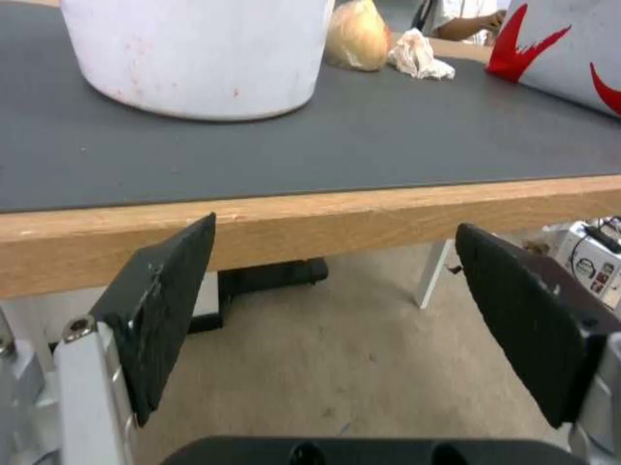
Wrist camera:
The depth of point (510, 48) is 0.52 m.
Point (539, 137) is at a depth of 0.31 m.
In camera coordinates, point (340, 65) has a depth of 0.39 m.
The range from the camera to point (411, 378) is 1.02 m.
In this image, point (333, 411) is behind point (133, 305) by roughly 0.83 m.
The picture puts point (303, 409) at a depth of 0.91 m.
